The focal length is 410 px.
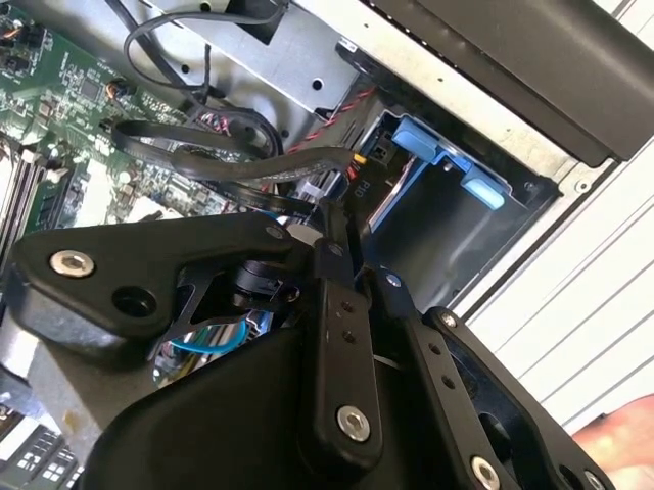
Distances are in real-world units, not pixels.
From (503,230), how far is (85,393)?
0.496 feet

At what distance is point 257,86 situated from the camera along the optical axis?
0.916 feet

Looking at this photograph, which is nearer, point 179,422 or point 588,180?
point 179,422

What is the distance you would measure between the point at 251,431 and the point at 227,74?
0.264m

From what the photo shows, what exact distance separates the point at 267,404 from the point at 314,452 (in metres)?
0.013

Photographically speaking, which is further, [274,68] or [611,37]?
[274,68]

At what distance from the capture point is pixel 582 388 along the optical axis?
1.236 feet

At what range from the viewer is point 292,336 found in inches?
3.50

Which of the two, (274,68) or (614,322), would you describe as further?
(614,322)

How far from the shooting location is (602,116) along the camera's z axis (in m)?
0.126

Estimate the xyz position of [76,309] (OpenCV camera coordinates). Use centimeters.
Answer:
(-4.1, 1.1, 6.6)

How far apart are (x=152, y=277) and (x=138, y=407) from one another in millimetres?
27

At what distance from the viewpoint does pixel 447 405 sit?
0.077 m

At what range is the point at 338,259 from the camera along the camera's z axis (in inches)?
4.73

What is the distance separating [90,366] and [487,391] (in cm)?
8.8

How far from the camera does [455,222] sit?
21.0 centimetres

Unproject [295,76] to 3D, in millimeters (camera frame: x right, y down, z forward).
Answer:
(-14, -80, 193)

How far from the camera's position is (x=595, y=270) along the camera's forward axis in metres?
0.325

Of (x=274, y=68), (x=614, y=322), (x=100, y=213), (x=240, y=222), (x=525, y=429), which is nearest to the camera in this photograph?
(x=525, y=429)

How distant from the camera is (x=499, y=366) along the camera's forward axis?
4.12 inches

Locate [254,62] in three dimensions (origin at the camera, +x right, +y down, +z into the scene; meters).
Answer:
(-0.034, -0.086, 0.192)

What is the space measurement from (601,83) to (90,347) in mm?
153

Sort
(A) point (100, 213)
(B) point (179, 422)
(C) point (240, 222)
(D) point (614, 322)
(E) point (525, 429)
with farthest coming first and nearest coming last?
(D) point (614, 322)
(A) point (100, 213)
(C) point (240, 222)
(E) point (525, 429)
(B) point (179, 422)
